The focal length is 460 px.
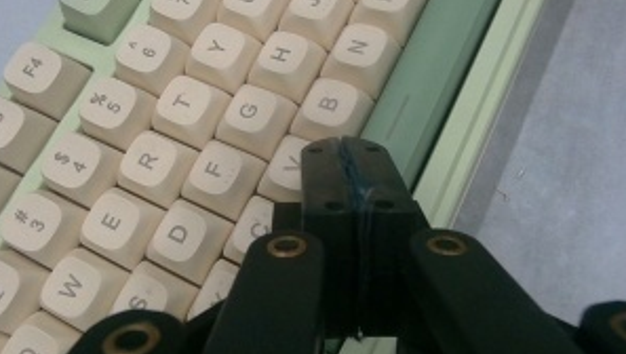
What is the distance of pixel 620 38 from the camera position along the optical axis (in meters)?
0.145

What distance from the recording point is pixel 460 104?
0.123 meters

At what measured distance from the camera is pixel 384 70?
126mm

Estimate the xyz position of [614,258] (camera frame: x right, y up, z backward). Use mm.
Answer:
(82, -22, -121)

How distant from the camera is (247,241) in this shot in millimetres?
110

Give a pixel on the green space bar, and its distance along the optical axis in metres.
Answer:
(424, 70), 0.121 metres

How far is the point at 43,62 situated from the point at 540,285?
154 mm

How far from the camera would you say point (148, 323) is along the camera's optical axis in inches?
2.49

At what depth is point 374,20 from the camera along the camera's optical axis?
5.13 inches

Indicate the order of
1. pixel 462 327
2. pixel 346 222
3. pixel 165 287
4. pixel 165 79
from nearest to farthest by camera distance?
pixel 462 327 < pixel 346 222 < pixel 165 287 < pixel 165 79

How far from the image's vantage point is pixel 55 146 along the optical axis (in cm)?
12.4

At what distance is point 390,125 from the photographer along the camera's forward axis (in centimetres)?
11.6

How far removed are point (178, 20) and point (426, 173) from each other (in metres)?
0.084

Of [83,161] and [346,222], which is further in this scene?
[83,161]

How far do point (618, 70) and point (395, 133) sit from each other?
0.081 meters

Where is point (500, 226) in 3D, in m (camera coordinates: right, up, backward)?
(0.054, -0.014, -0.130)

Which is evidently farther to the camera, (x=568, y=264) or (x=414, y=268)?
(x=568, y=264)

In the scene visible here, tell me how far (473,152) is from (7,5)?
20.7 centimetres
